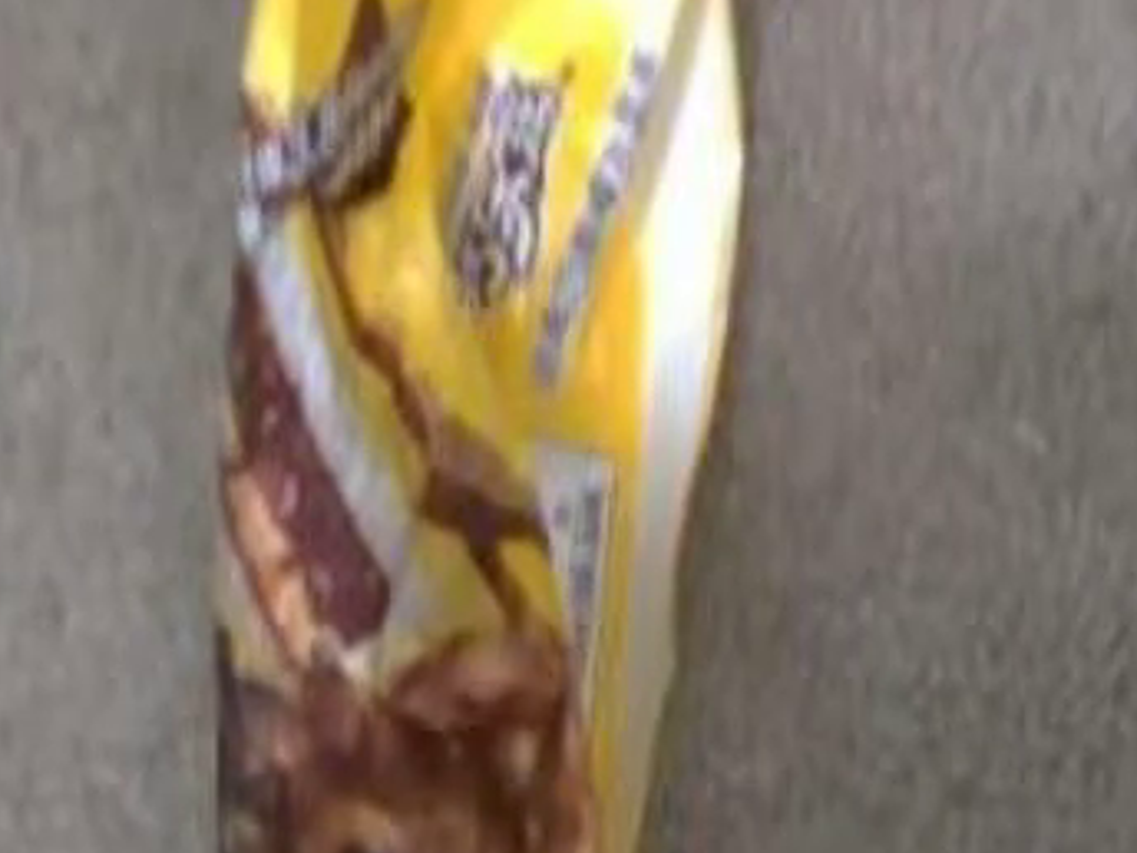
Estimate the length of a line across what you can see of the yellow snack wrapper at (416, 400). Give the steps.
Actual size: about 6.7 cm
Edge pixels: (226, 390), (711, 418)
Size in pixels = sqrt((711 - 226)^2 + (418 - 390)^2) = 486 px
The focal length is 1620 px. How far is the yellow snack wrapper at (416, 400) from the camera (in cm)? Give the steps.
Depth = focal length * actual size / size in pixels = 1620 * 6.7 / 486 = 22.3 cm
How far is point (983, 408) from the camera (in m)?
0.24
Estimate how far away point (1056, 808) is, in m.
0.23
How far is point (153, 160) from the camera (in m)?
0.24
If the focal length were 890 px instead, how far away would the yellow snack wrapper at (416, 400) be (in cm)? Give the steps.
Depth = focal length * actual size / size in pixels = 890 * 6.7 / 486 = 12.3 cm
